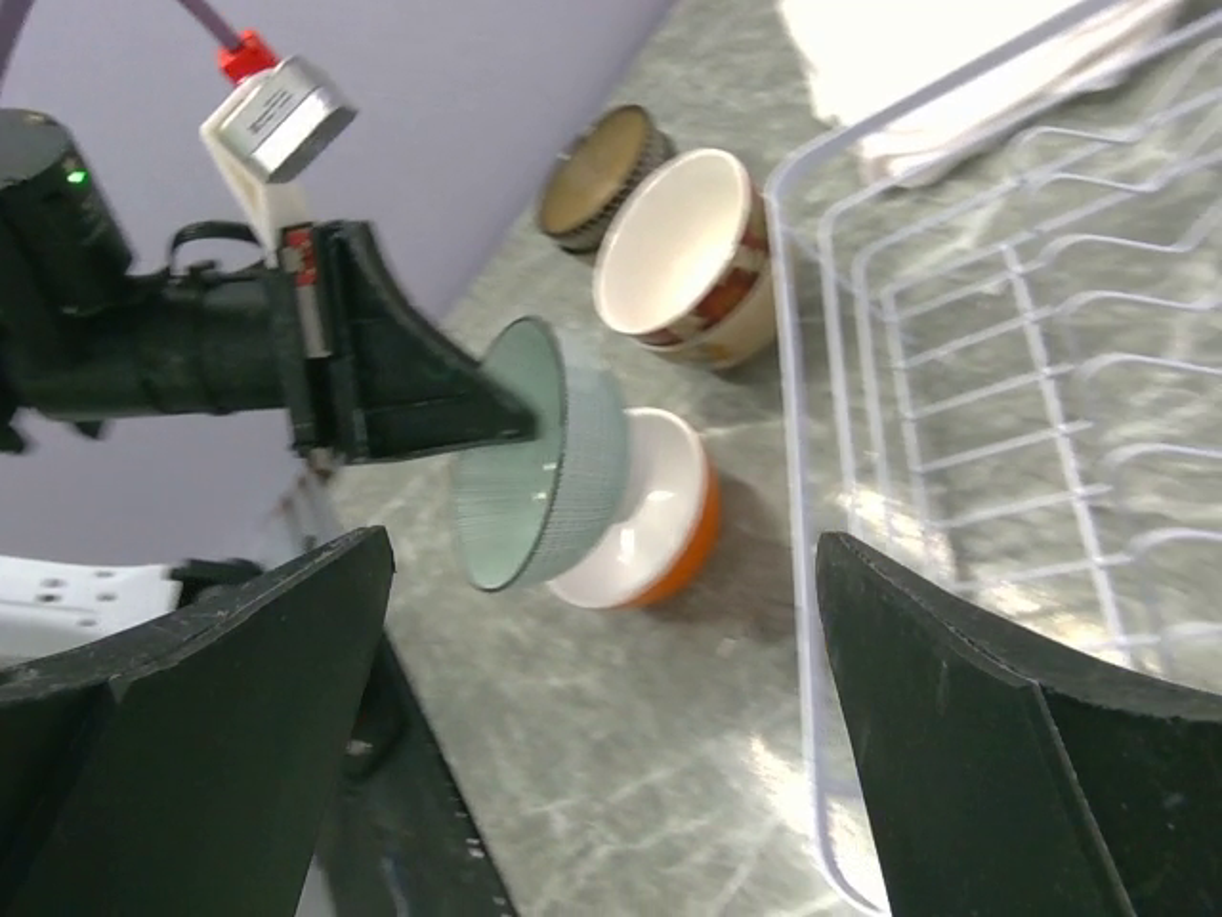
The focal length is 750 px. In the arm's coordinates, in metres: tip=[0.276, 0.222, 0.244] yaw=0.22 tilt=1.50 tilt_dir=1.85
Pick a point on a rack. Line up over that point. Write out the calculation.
Rack: at (993, 384)
Going straight down, the gripper lands at: (978, 762)
Offset right in the image ≈ 0.050 m
Offset up in the image ≈ 0.166 m
Image right, in the arm's axes = (cos(yaw), sin(yaw)) = (cos(0.22), sin(0.22)) = (0.976, 0.218)
Image up, in the arm's axes = (-sin(yaw), cos(yaw)) = (-0.218, 0.976)
Move = offset right × image right + offset up × image up = 0.050 × (0.976, 0.218) + 0.166 × (-0.218, 0.976) = (0.013, 0.173) m
Goal = tip + move = (0.276, 0.222) + (0.013, 0.173) = (0.289, 0.395) m
Distance to move = √(0.013² + 0.173²) = 0.173 m
Lined up to begin with (within 0.02 m)? 0.173 ≥ 0.02, so no
